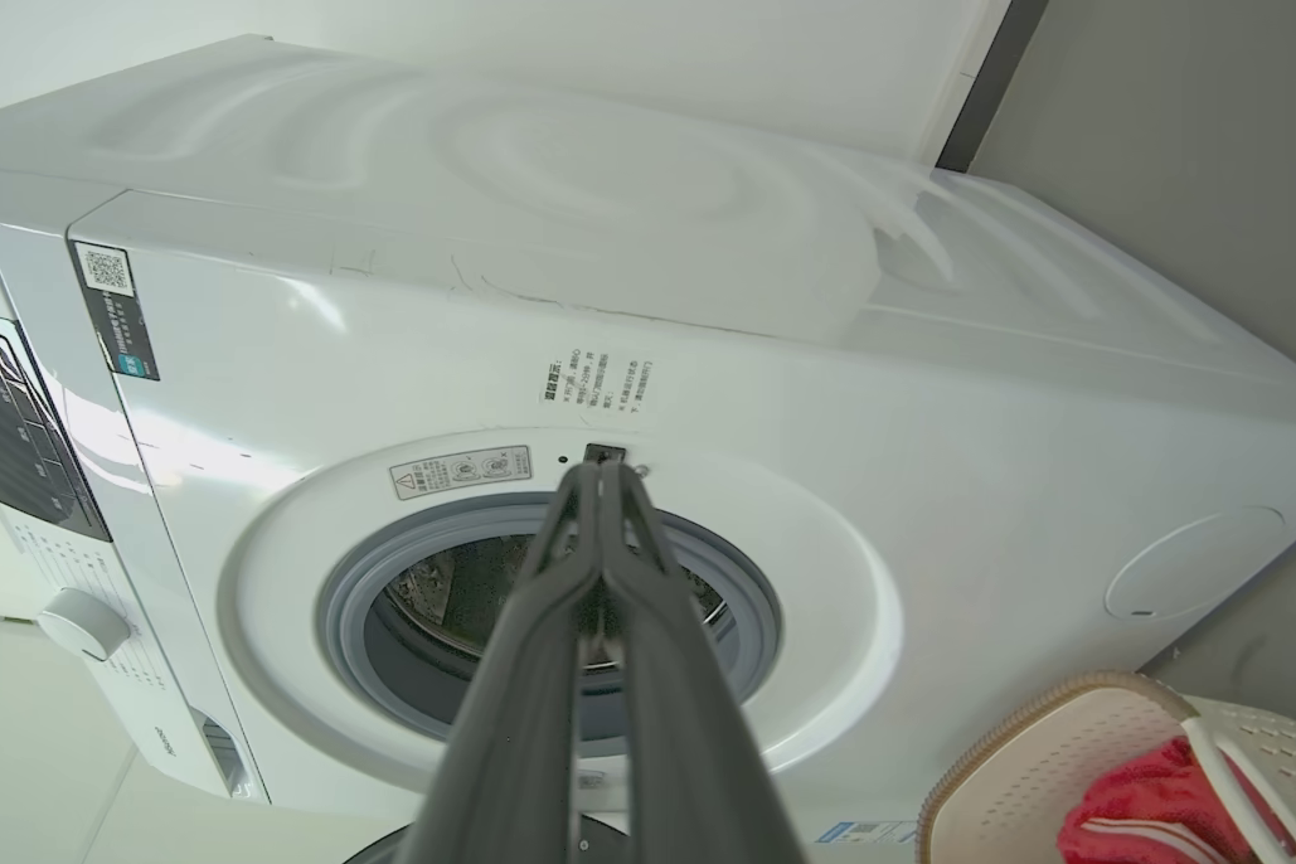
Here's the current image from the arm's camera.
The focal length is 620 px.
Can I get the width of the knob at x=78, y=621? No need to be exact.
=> I'd put it at 5 cm.
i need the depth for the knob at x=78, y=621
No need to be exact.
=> It's about 41 cm away.
